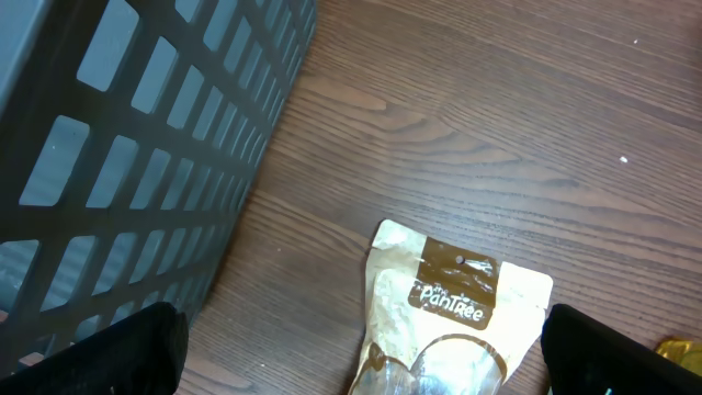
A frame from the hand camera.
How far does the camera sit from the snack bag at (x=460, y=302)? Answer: The snack bag at (x=460, y=302) sits about 29.9 centimeters away.
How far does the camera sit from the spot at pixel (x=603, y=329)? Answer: The spot at pixel (x=603, y=329) sits about 7.7 centimeters away.
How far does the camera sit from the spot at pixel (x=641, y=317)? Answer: The spot at pixel (x=641, y=317) sits about 30.9 centimeters away.
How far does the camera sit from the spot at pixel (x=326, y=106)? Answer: The spot at pixel (x=326, y=106) sits about 33.5 centimeters away.
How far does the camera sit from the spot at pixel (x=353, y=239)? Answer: The spot at pixel (x=353, y=239) sits about 32.5 centimeters away.
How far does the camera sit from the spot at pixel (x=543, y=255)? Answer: The spot at pixel (x=543, y=255) sits about 31.7 centimeters away.
